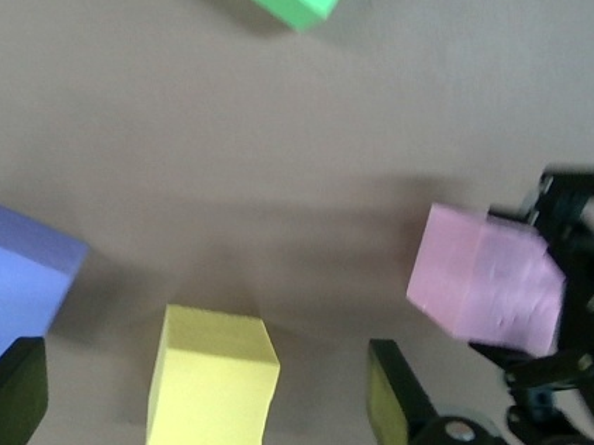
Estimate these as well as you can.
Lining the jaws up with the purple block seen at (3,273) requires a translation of 102 mm to the left and 2 mm up.
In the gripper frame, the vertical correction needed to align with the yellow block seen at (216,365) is 49 mm down.
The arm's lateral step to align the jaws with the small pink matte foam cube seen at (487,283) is 142 mm to the right.
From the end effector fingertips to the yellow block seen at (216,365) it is 117 mm.
